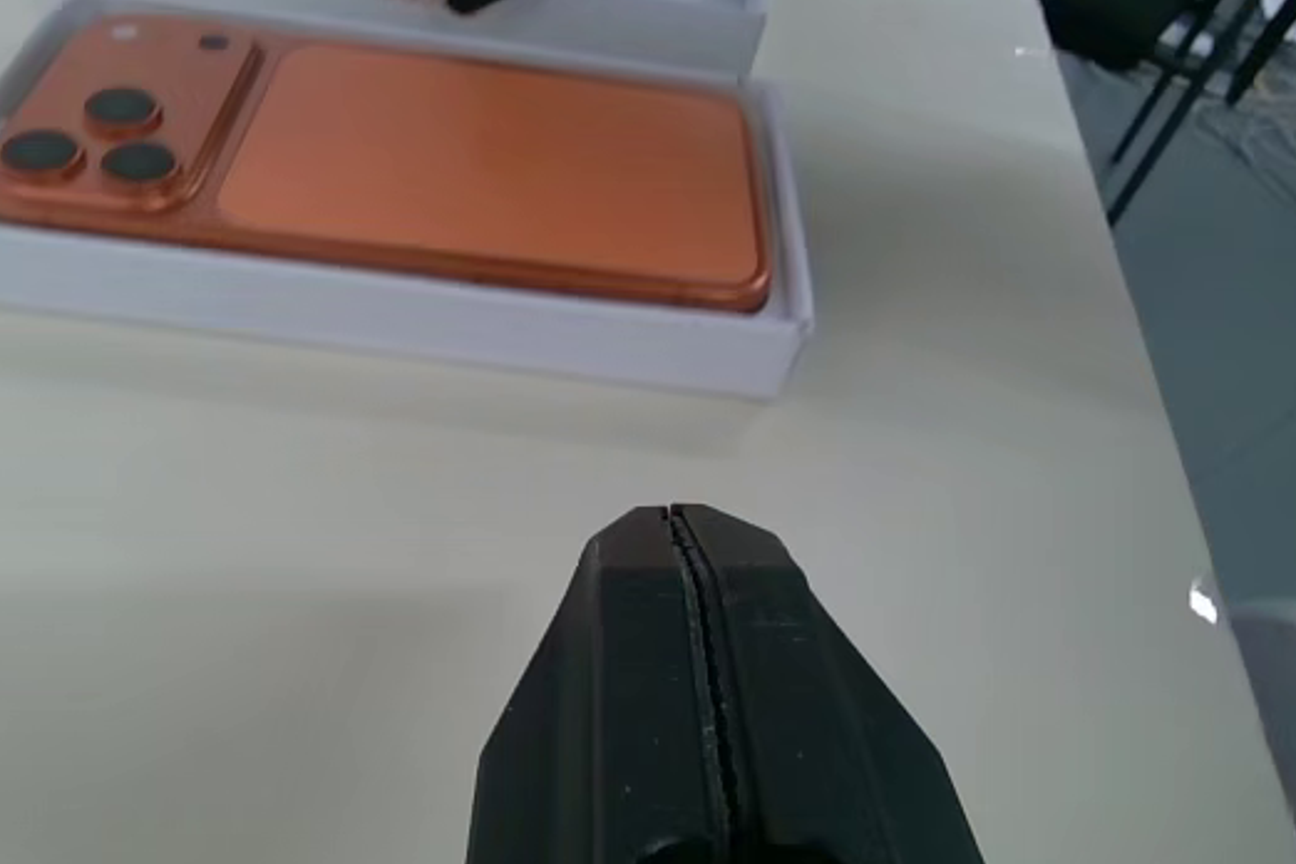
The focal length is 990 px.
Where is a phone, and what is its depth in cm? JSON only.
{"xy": [184, 130], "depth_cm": 19.9}
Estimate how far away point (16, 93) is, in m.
0.208
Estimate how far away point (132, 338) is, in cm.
19.0
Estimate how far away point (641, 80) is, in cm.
23.8
